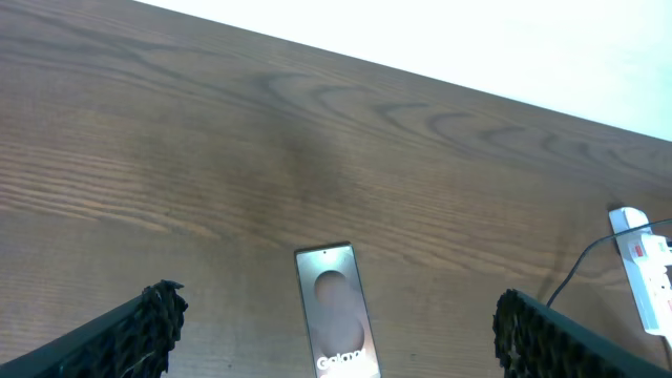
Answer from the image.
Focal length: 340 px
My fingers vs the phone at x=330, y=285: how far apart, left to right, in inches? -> 0.4 in left
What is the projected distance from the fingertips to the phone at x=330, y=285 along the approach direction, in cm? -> ~26.0 cm
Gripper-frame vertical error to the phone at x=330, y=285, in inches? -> 8.8 in down
